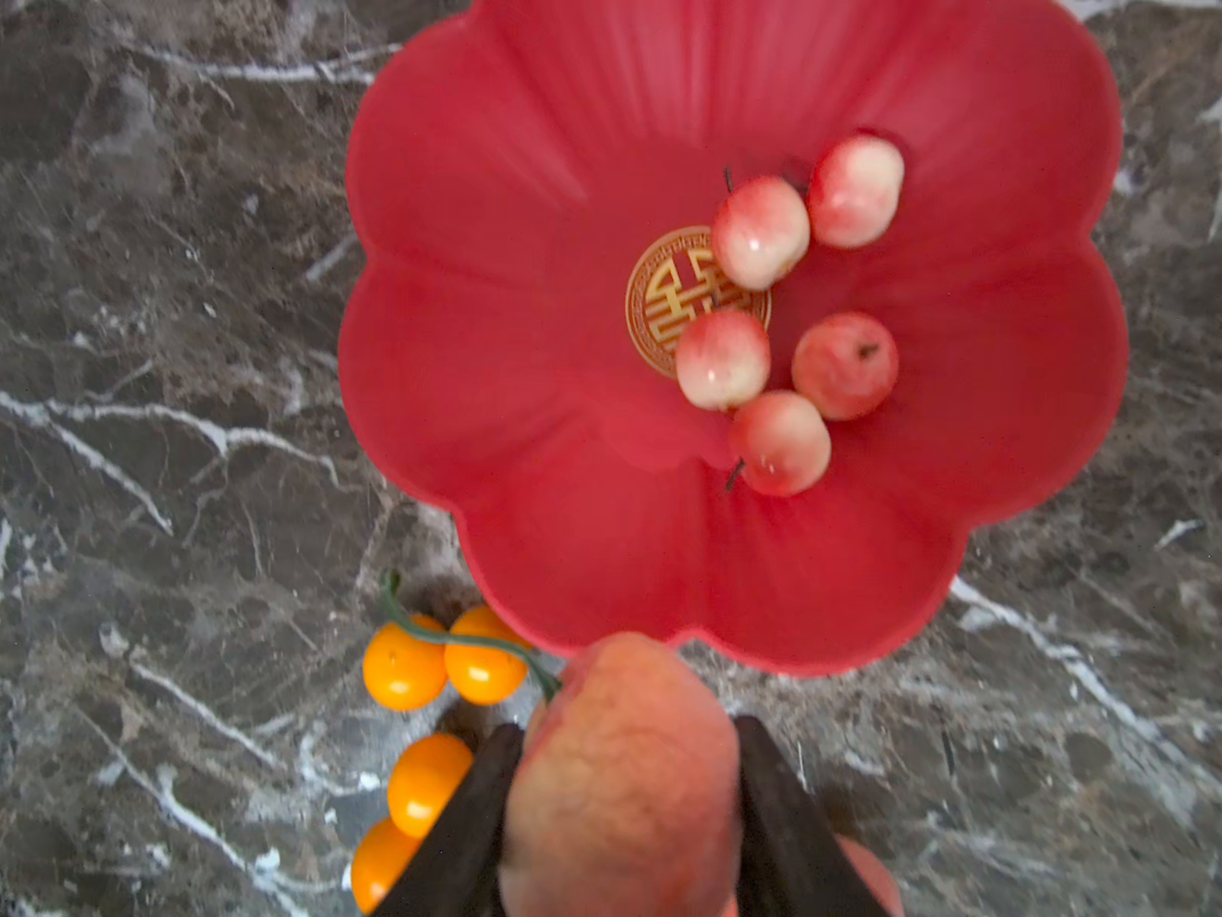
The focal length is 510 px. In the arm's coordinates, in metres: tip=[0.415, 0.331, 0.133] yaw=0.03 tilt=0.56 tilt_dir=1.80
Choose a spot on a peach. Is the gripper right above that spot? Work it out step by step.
Peach: at (622, 838)
Going straight down, the gripper lands at: (630, 749)
Gap right in the picture ≈ 0.003 m
Gap up in the picture ≈ 0.003 m
Picture right, in the arm's axes = (cos(yaw), sin(yaw)) = (cos(0.03), sin(0.03)) = (1.000, 0.030)
Picture up, in the arm's axes = (-sin(yaw), cos(yaw)) = (-0.030, 1.000)
Move = gap right × picture right + gap up × picture up = 0.003 × (1.000, 0.030) + 0.003 × (-0.030, 1.000) = (0.003, 0.003) m
New position = tip + move = (0.415, 0.331) + (0.003, 0.003) = (0.418, 0.334) m
Length of the move = √(0.003² + 0.003²) = 0.004 m
Lined up (within 0.02 m)? 0.004 < 0.02, so yes
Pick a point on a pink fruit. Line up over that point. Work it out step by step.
Pink fruit: at (845, 358)
Going straight down, the gripper lands at: (630, 749)
Gap right in the picture ≈ 0.064 m
Gap up in the picture ≈ 0.089 m
Picture right, in the arm's axes = (cos(yaw), sin(yaw)) = (cos(0.03), sin(0.03)) = (1.000, 0.030)
Picture up, in the arm's axes = (-sin(yaw), cos(yaw)) = (-0.030, 1.000)
Move = gap right × picture right + gap up × picture up = 0.064 × (1.000, 0.030) + 0.089 × (-0.030, 1.000) = (0.061, 0.091) m
New position = tip + move = (0.415, 0.331) + (0.061, 0.091) = (0.476, 0.422) m
Length of the move = √(0.061² + 0.091²) = 0.110 m
Lined up before the move (within 0.02 m)? 0.110 ≥ 0.02, so no
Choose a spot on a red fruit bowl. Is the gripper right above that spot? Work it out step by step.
Red fruit bowl: at (555, 125)
Going straight down, the gripper lands at: (630, 749)
Gap right in the picture ≈ -0.043 m
Gap up in the picture ≈ 0.183 m
Picture right, in the arm's axes = (cos(yaw), sin(yaw)) = (cos(0.03), sin(0.03)) = (1.000, 0.030)
Picture up, in the arm's axes = (-sin(yaw), cos(yaw)) = (-0.030, 1.000)
Move = gap right × picture right + gap up × picture up = -0.043 × (1.000, 0.030) + 0.183 × (-0.030, 1.000) = (-0.048, 0.182) m
New position = tip + move = (0.415, 0.331) + (-0.048, 0.182) = (0.367, 0.513) m
Length of the move = √((-0.048)² + 0.182²) = 0.188 m
Lined up (within 0.02 m)? 0.188 ≥ 0.02, so no
